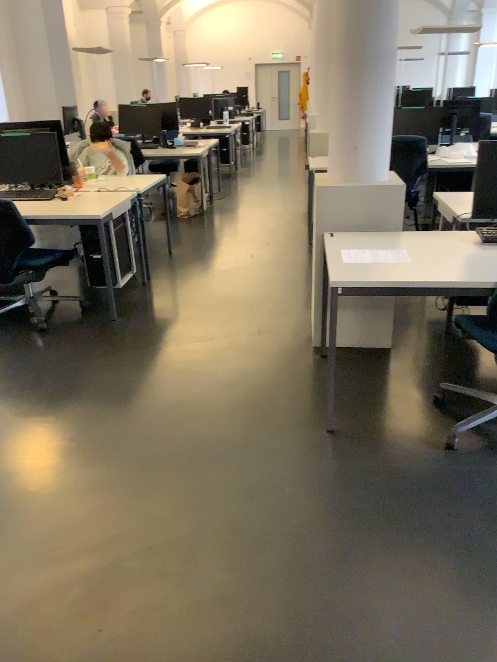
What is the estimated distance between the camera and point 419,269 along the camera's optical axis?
7.66 feet

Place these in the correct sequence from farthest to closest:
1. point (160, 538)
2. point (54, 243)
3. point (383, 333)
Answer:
point (54, 243) > point (383, 333) > point (160, 538)

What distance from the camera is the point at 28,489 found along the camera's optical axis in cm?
221

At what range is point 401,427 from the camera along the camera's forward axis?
256cm

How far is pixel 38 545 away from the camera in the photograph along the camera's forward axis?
194 centimetres

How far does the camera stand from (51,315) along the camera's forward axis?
152 inches

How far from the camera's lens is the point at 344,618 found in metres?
1.64

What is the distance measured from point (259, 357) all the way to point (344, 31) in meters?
1.78

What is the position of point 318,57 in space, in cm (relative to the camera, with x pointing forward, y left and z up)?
(290, -37, 140)

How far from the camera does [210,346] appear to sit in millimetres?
3395

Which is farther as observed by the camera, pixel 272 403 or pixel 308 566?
pixel 272 403

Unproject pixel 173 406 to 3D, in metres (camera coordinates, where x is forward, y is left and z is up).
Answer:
(2.79, 0.37, -0.42)

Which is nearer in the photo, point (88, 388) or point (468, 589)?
point (468, 589)

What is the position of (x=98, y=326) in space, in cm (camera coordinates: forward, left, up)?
(375, 101, -1)

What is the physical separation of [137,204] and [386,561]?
3.52 metres

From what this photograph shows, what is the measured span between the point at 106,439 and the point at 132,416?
0.69ft

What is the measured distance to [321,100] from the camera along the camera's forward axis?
3.01 m

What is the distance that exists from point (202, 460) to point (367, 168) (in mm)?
1789

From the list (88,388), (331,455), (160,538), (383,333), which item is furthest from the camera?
(383,333)

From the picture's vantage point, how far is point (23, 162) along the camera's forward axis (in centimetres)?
413

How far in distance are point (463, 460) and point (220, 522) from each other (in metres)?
1.05

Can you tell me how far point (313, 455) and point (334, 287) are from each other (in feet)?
2.38

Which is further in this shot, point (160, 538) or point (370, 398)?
point (370, 398)
